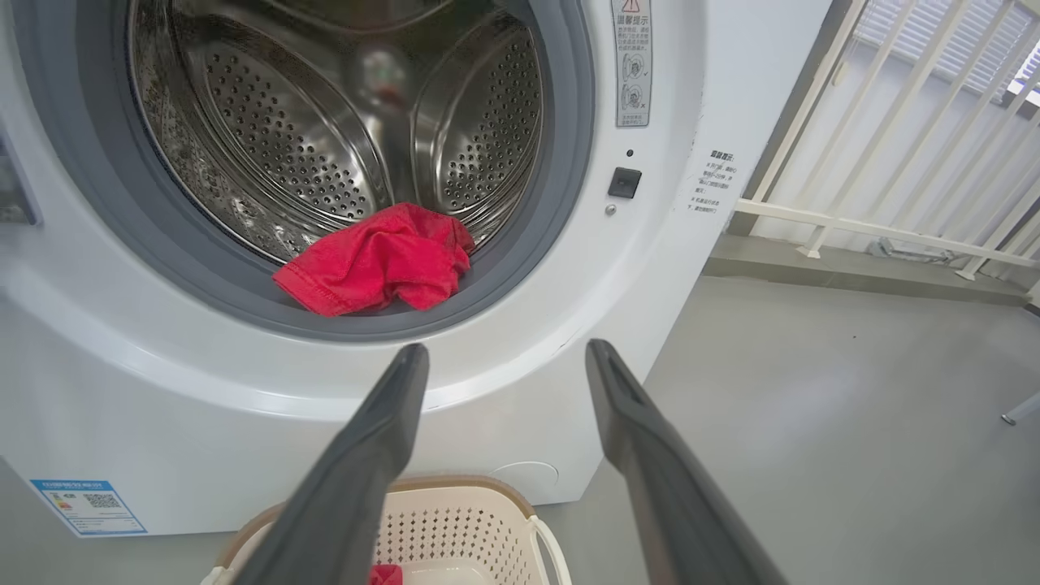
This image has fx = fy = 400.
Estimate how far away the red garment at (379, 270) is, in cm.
32.8
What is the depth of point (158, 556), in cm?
42.3
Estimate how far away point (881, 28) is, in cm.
121.5
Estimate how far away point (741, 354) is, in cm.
101.4
